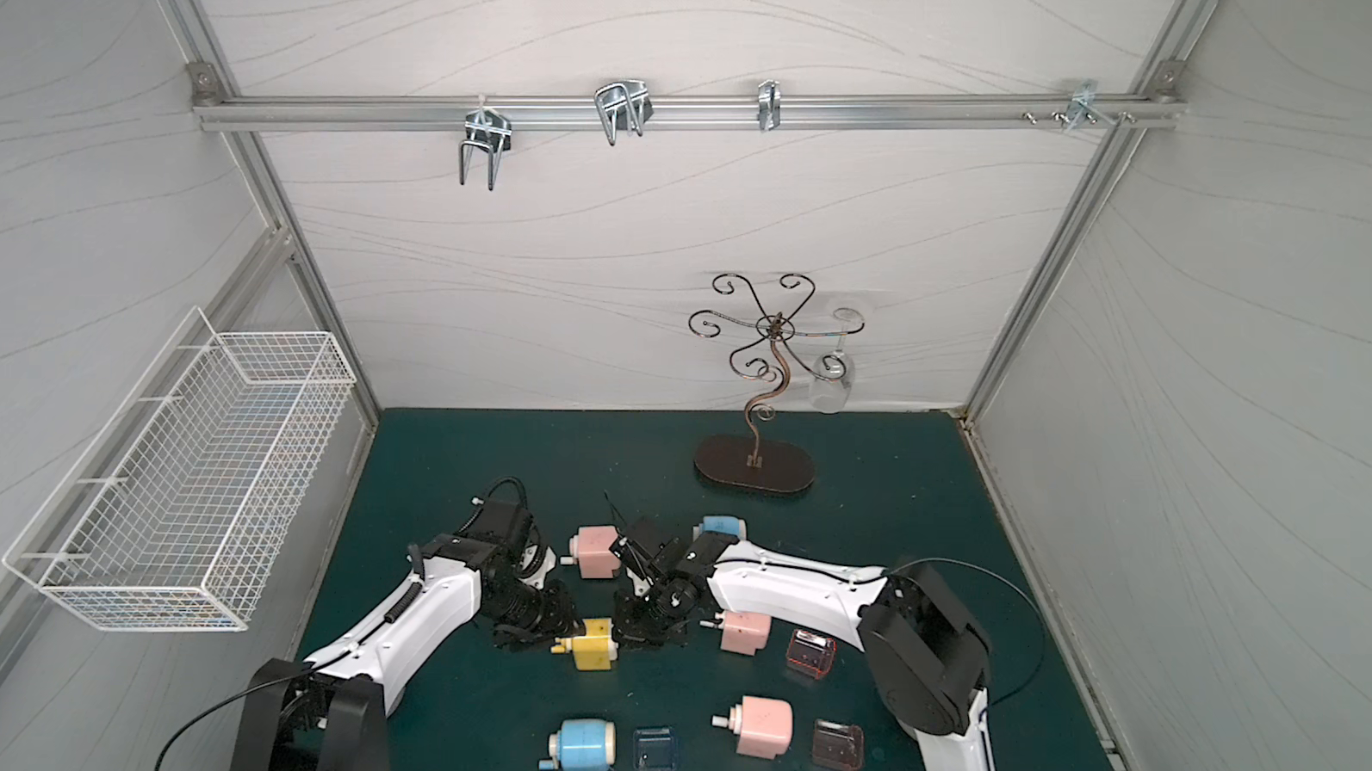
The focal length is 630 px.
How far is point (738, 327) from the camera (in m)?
0.912
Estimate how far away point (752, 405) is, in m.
1.036
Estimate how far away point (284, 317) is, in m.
0.980
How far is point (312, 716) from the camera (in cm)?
47.6
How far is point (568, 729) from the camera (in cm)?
77.4
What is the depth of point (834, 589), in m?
0.561
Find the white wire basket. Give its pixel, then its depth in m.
(244, 423), 0.781 m
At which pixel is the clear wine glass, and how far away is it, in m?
(827, 385), 1.043 m
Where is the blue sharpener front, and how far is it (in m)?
(584, 749), 0.759 m
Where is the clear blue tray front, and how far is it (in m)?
(655, 755), 0.835 m
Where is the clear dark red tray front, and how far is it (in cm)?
(838, 747), 83.4 cm
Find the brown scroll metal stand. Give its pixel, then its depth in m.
(729, 463), 1.136 m
